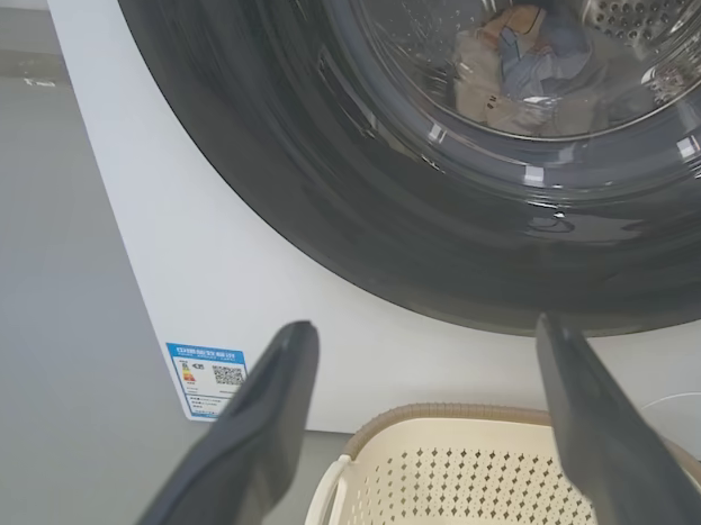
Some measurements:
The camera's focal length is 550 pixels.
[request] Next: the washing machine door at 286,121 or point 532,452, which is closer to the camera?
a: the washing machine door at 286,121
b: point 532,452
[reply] a: the washing machine door at 286,121
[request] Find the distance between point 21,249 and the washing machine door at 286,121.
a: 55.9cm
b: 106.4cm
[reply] a: 55.9cm
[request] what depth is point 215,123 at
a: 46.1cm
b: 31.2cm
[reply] b: 31.2cm
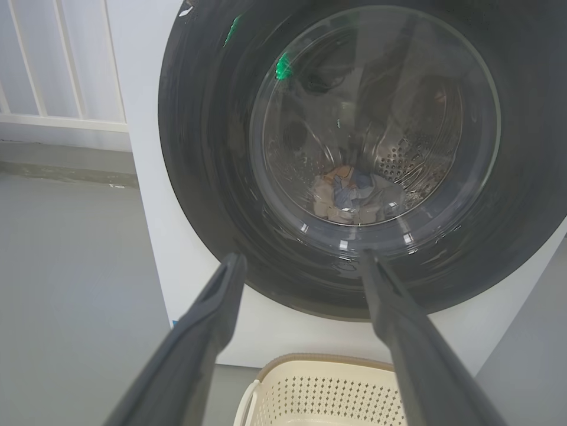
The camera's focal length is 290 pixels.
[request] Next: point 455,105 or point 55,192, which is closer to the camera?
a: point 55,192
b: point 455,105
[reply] b: point 455,105
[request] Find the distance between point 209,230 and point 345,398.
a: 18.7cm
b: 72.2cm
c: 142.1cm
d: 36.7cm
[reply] d: 36.7cm
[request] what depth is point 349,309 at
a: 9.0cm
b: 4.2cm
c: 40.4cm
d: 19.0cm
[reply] c: 40.4cm
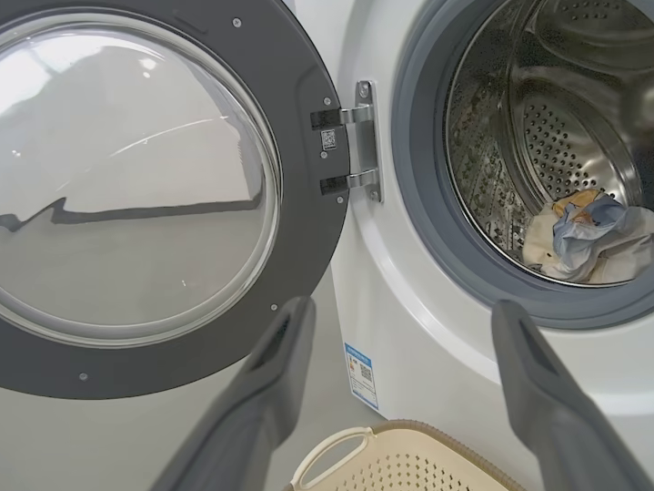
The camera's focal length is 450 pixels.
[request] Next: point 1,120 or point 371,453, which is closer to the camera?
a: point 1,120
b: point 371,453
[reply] a: point 1,120
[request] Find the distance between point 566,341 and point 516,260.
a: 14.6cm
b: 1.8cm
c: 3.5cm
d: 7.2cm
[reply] a: 14.6cm
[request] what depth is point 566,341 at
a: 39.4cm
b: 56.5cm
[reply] a: 39.4cm
